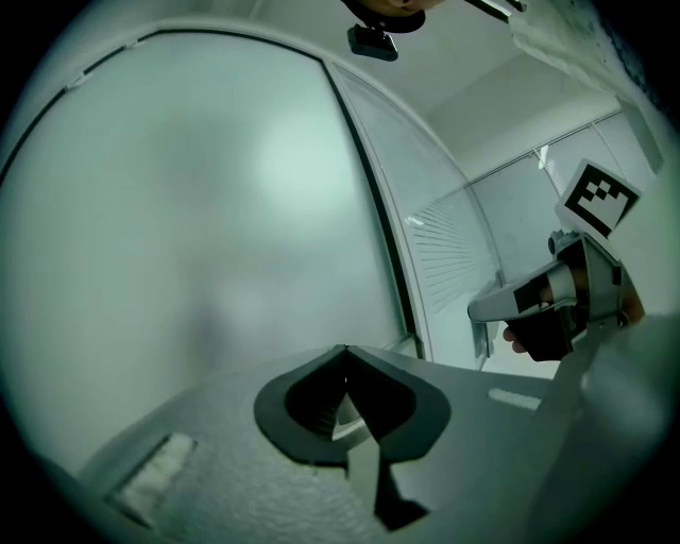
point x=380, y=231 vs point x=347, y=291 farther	point x=380, y=231
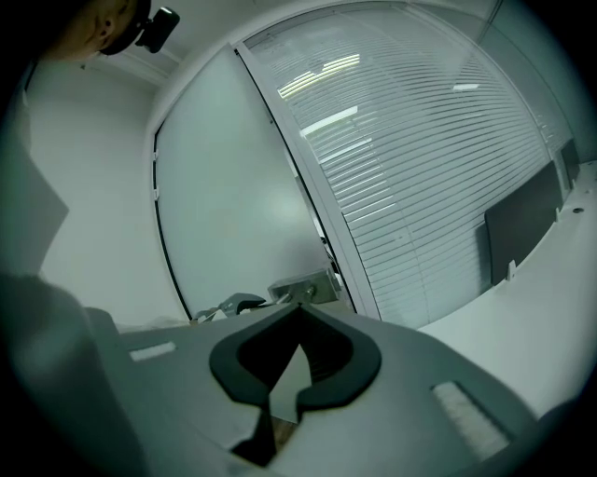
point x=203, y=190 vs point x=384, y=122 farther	point x=203, y=190
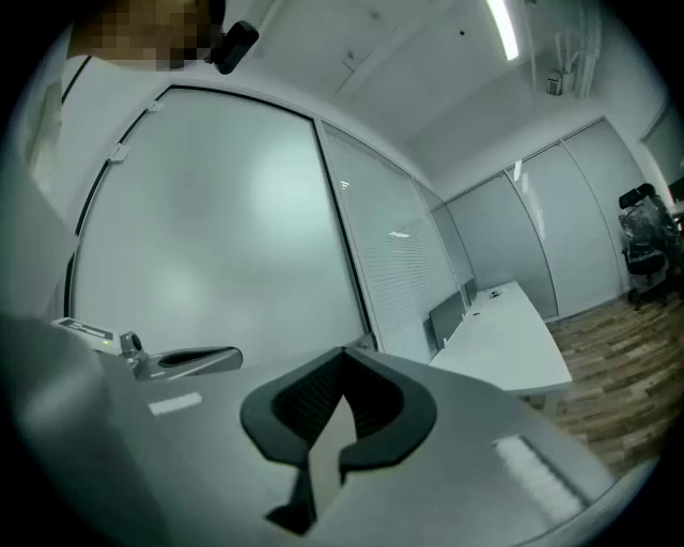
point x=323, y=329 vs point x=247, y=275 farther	point x=323, y=329
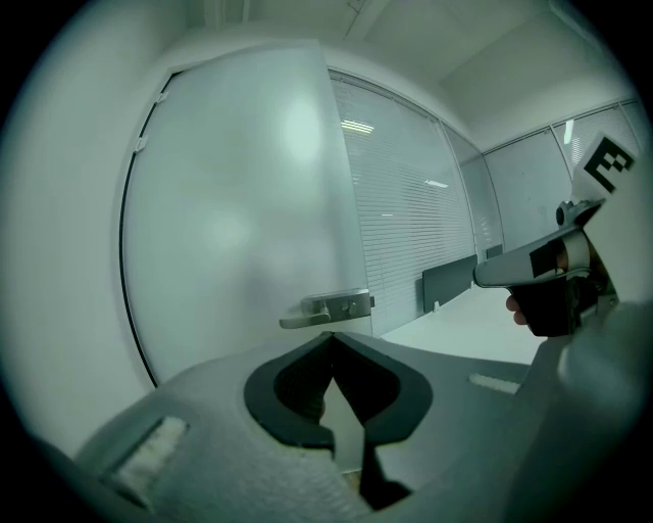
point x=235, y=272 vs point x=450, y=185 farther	point x=450, y=185
